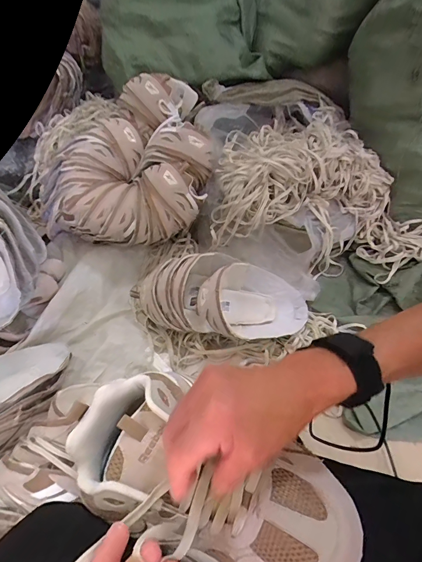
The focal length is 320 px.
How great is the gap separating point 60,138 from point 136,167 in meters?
0.284

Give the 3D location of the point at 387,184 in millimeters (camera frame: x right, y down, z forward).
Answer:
(443, -244, 816)

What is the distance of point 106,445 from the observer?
30.0 cm

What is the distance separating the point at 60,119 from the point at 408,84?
2.894 feet

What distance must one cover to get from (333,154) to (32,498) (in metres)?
0.876

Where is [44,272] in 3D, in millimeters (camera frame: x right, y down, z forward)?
(-384, -19, 746)

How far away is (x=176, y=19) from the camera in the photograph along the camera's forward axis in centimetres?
93.5

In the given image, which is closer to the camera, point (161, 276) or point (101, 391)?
point (101, 391)

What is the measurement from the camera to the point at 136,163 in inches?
30.80

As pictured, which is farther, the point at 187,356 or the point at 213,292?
the point at 187,356

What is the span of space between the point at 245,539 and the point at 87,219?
2.195ft

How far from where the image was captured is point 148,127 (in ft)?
2.571

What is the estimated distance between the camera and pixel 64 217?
750 millimetres

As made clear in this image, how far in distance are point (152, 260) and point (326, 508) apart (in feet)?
2.217

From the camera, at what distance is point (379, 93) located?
2.522 ft

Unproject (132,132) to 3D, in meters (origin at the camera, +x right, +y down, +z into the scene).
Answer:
(-0.183, -0.345, 0.753)

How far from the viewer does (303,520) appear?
24.0 cm

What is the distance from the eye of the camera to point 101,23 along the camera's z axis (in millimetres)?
972

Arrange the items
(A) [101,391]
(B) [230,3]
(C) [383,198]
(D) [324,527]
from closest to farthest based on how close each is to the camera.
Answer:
(D) [324,527] → (A) [101,391] → (C) [383,198] → (B) [230,3]

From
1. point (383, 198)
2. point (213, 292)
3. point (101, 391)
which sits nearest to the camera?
point (101, 391)

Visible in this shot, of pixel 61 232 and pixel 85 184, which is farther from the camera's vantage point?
pixel 61 232

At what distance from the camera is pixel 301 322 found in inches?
28.31

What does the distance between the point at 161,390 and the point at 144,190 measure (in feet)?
1.784
